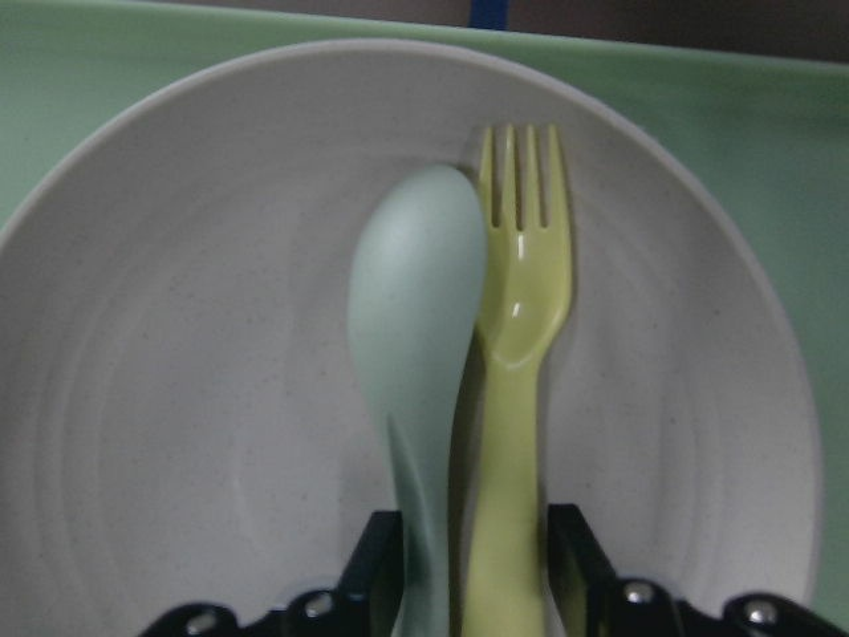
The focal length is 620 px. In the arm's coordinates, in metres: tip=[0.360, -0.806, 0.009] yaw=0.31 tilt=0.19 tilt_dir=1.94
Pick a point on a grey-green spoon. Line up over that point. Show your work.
Grey-green spoon: pixel (419, 259)
Going straight down, the gripper lands at: (473, 542)
Offset right in the image ≈ -0.012 m
Offset up in the image ≈ 0.073 m
Image right, in the arm's axes = (cos(yaw), sin(yaw)) = (cos(0.31), sin(0.31)) = (0.952, 0.305)
Image up, in the arm's axes = (-sin(yaw), cos(yaw)) = (-0.305, 0.952)
Move = offset right * image right + offset up * image up = -0.012 * (0.952, 0.305) + 0.073 * (-0.305, 0.952) = (-0.034, 0.066) m
Goal = tip + move = (0.360, -0.806) + (-0.034, 0.066) = (0.326, -0.740) m
Distance to move = sqrt((-0.034)^2 + 0.066^2) = 0.074 m
Already lined up (within 0.02 m)? 0.074 >= 0.02, so no
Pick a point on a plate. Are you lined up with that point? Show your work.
Plate: pixel (190, 451)
Going straight down, the gripper lands at: (473, 542)
Offset right in the image ≈ -0.075 m
Offset up in the image ≈ 0.025 m
Image right, in the arm's axes = (cos(yaw), sin(yaw)) = (cos(0.31), sin(0.31)) = (0.952, 0.305)
Image up, in the arm's axes = (-sin(yaw), cos(yaw)) = (-0.305, 0.952)
Move = offset right * image right + offset up * image up = -0.075 * (0.952, 0.305) + 0.025 * (-0.305, 0.952) = (-0.079, 0.001) m
Goal = tip + move = (0.360, -0.806) + (-0.079, 0.001) = (0.281, -0.805) m
Distance to move = sqrt((-0.079)^2 + 0.001^2) = 0.079 m
Lined up (within 0.02 m)? 0.079 >= 0.02, so no
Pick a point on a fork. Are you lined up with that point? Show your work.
Fork: pixel (525, 301)
Going straight down, the gripper lands at: (473, 542)
Offset right in the image ≈ 0.015 m
Offset up in the image ≈ 0.062 m
Image right, in the arm's axes = (cos(yaw), sin(yaw)) = (cos(0.31), sin(0.31)) = (0.952, 0.305)
Image up, in the arm's axes = (-sin(yaw), cos(yaw)) = (-0.305, 0.952)
Move = offset right * image right + offset up * image up = 0.015 * (0.952, 0.305) + 0.062 * (-0.305, 0.952) = (-0.005, 0.064) m
Goal = tip + move = (0.360, -0.806) + (-0.005, 0.064) = (0.355, -0.742) m
Distance to move = sqrt((-0.005)^2 + 0.064^2) = 0.064 m
Lined up (within 0.02 m)? 0.064 >= 0.02, so no
